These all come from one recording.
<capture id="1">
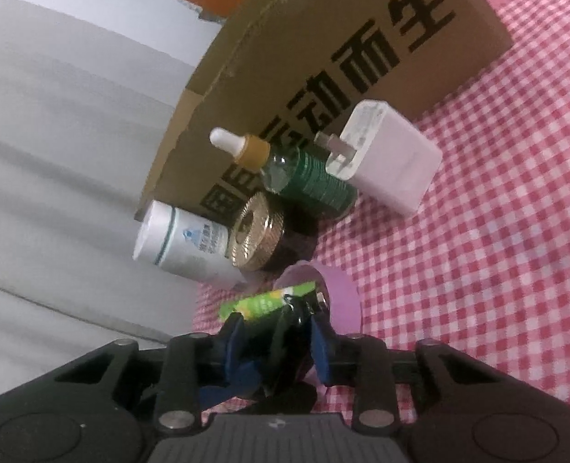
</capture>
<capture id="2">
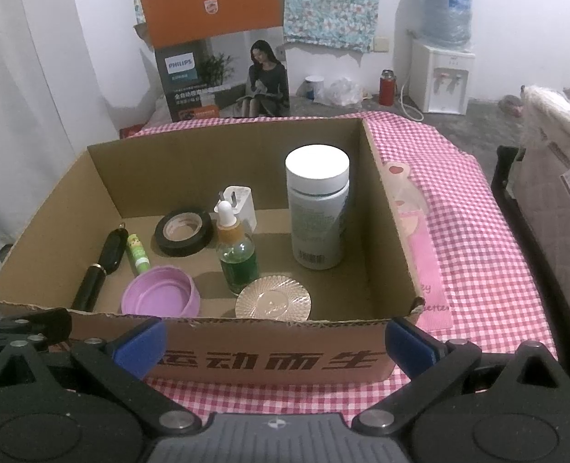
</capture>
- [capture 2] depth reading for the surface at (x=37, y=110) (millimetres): 1023
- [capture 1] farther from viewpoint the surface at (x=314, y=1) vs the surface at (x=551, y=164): surface at (x=314, y=1)
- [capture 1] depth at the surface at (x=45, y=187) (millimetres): 1083
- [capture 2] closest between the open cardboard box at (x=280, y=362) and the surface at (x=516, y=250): open cardboard box at (x=280, y=362)
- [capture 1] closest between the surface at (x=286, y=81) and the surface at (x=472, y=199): surface at (x=472, y=199)
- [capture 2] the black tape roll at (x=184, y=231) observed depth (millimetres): 379
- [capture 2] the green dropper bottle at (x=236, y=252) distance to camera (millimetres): 282
